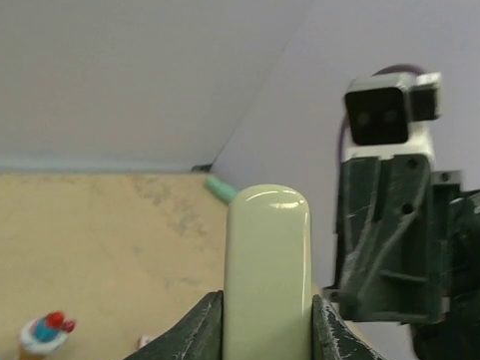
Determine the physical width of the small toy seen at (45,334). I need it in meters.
0.037 meters.
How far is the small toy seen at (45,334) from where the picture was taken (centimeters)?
39.8 centimeters.
